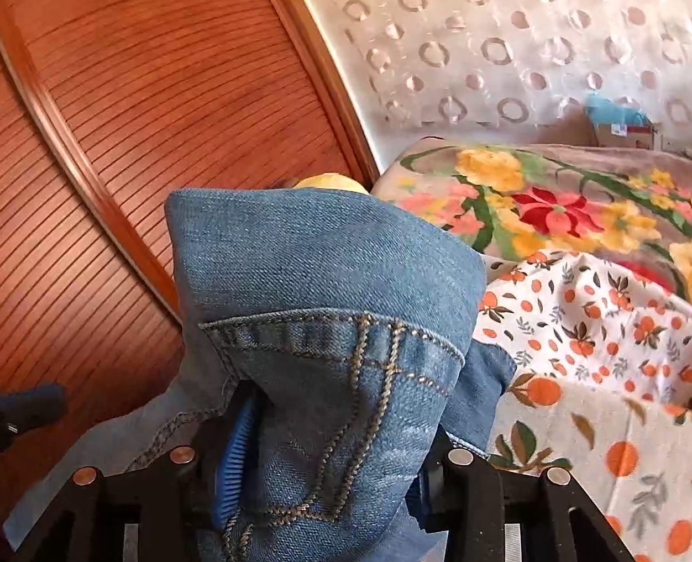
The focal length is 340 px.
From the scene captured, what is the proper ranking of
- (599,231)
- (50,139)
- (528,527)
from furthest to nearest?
1. (599,231)
2. (50,139)
3. (528,527)

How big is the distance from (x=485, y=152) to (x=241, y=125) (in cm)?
65.7

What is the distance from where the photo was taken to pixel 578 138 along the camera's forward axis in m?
1.268

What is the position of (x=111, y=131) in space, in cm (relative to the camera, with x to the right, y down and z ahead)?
(-42.5, -28.8, 48.4)

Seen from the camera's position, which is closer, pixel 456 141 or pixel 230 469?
pixel 230 469

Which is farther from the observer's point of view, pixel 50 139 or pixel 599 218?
pixel 599 218

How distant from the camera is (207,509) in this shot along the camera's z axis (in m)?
0.055

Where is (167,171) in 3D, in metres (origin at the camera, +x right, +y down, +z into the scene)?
(-0.351, -0.225, 0.596)

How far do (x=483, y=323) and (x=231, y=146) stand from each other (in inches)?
25.09

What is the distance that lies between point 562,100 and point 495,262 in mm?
1295

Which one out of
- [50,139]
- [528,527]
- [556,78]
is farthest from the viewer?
[556,78]

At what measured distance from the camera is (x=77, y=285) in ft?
1.598

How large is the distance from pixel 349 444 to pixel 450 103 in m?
1.832

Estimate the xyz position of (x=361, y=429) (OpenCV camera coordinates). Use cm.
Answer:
(0.4, 3.5, 7.5)

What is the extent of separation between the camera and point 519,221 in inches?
25.42

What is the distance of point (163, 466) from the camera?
63 mm

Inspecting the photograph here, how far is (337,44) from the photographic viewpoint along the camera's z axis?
5.131 feet

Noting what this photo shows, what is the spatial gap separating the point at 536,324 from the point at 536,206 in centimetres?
38.2

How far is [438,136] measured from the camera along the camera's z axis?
171.1 cm

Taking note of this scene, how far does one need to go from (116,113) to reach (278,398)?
2.188 feet

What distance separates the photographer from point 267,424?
90 mm

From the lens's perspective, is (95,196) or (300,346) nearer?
(300,346)

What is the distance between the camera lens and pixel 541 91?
4.060 feet
